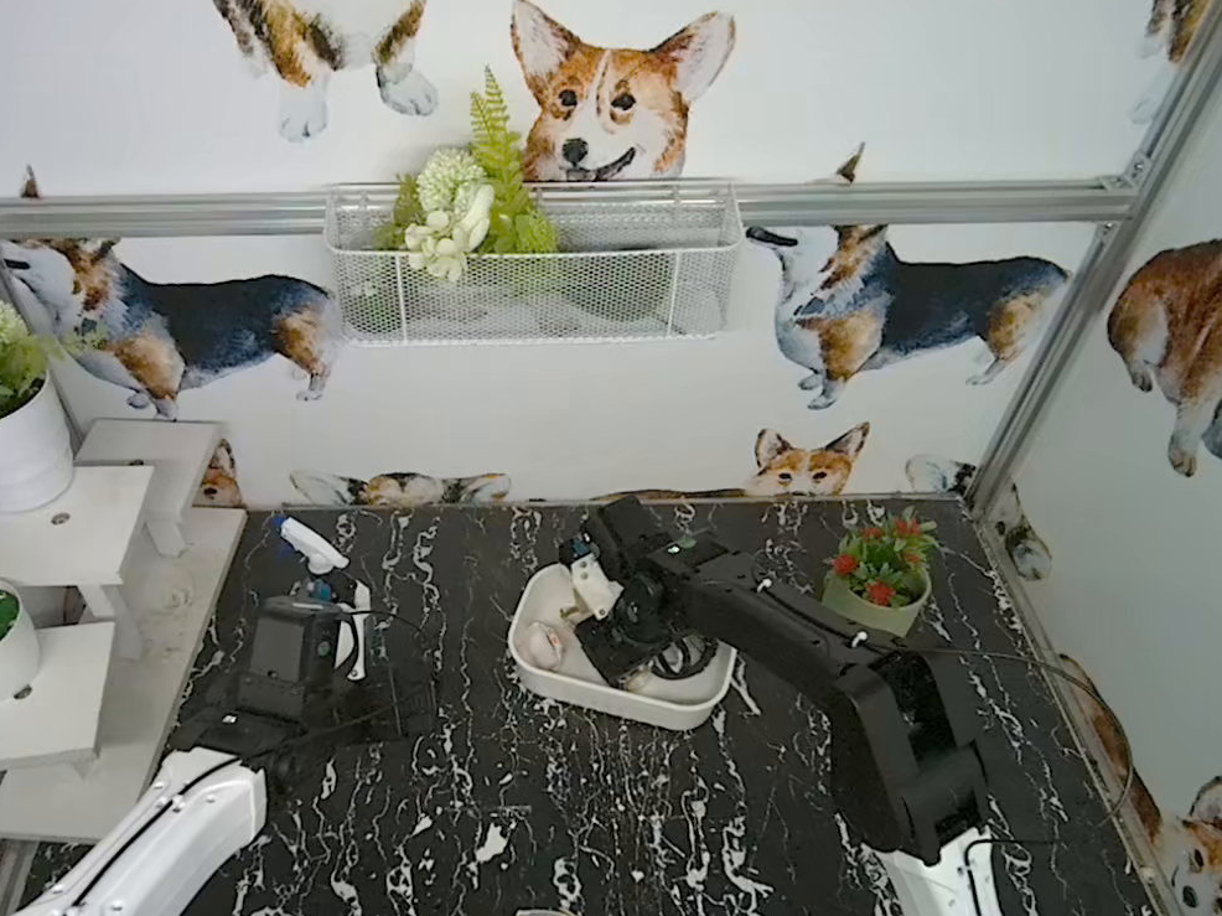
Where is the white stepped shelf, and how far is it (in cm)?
(57, 754), 82.8 cm
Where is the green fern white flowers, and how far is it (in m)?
(465, 205), 0.799 m
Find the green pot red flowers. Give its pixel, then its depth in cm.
(878, 578), 100.9 cm
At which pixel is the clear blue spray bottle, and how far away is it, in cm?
(295, 537), 96.9 cm
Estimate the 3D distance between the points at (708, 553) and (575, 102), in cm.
46.4
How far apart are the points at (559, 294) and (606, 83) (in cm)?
19.8
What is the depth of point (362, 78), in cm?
86.7
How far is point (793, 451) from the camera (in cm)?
123.5
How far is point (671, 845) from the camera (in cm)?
93.4
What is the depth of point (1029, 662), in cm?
108.3
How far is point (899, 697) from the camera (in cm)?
64.7
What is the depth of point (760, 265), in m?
1.009
